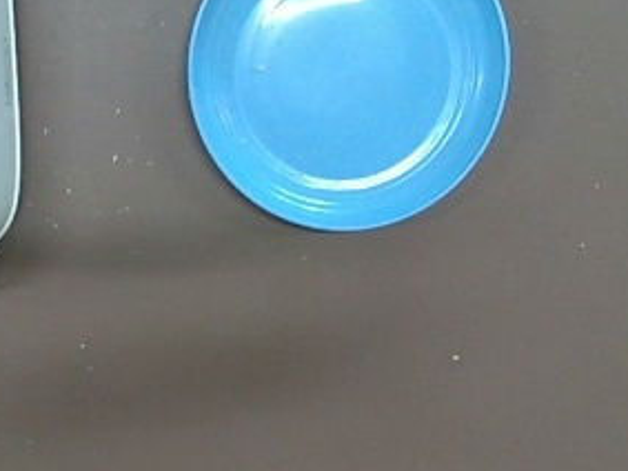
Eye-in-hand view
Please tell me the depth of point (555, 276) as seen from the camera. Answer in millimetres.
613 millimeters
How far back from the lens is point (456, 296), in millimetres?
604 millimeters
If you measured from the camera, how much farther would point (371, 412) be than point (87, 12), in millimetres?
87 millimeters
What's the z-distance of point (309, 152) from the camera, in millimetres?
557 millimeters
Give me the range from the camera to point (296, 243). Answer in millimetres.
576 millimeters
Find the distance between point (591, 198) and the camera. Answer in millimetres.
606 millimeters
